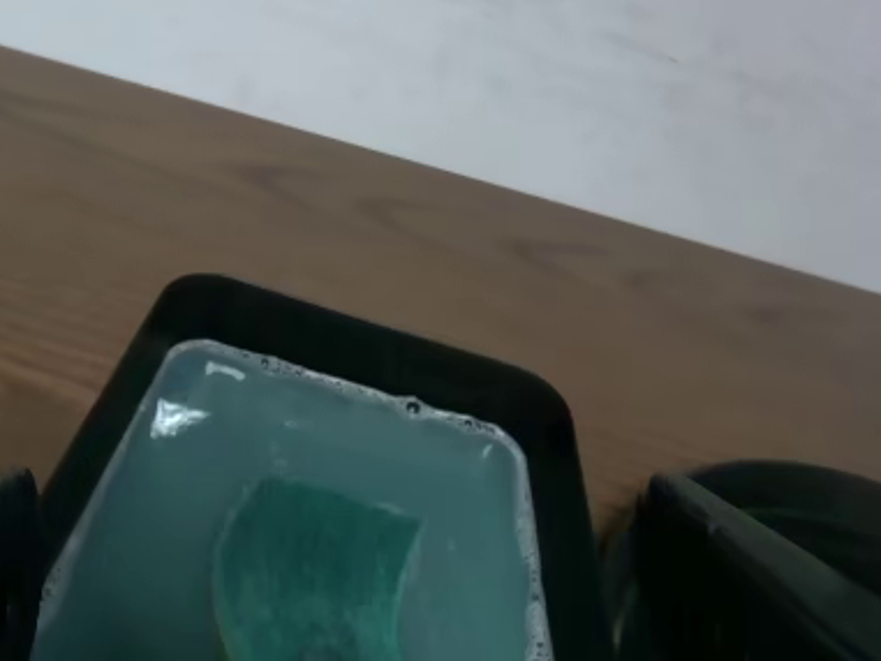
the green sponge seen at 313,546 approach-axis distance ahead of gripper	0.111 metres.
